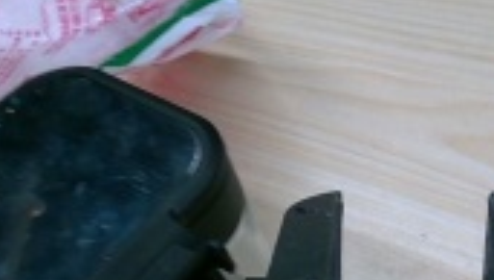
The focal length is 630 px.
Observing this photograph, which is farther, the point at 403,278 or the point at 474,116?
the point at 474,116

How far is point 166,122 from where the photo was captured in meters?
0.159

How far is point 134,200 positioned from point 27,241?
0.082 feet

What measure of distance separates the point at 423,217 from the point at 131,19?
5.59 inches

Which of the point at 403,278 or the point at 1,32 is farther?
the point at 1,32

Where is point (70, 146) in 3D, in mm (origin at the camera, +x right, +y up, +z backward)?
(-42, -2, -163)

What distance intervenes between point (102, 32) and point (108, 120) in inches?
4.78

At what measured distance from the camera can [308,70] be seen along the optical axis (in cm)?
29.3

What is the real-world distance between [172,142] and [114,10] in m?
0.149

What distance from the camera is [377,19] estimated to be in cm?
30.6

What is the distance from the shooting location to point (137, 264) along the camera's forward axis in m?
0.131

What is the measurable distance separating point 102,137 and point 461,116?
148 mm

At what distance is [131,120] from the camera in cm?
16.3

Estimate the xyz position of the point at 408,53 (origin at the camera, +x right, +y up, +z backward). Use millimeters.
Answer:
(74, 40, -282)

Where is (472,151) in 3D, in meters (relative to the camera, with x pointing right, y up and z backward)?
(0.087, -0.004, -0.232)

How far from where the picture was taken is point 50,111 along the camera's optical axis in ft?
0.559

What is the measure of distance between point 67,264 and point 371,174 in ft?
0.434

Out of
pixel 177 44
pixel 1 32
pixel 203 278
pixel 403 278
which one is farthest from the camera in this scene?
pixel 1 32

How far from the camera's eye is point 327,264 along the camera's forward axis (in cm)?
7.9

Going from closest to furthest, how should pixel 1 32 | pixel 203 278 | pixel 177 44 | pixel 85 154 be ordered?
1. pixel 203 278
2. pixel 85 154
3. pixel 177 44
4. pixel 1 32

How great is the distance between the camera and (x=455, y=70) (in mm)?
266

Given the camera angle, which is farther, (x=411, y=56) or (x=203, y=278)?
(x=411, y=56)

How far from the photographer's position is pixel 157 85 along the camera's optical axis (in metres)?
0.316
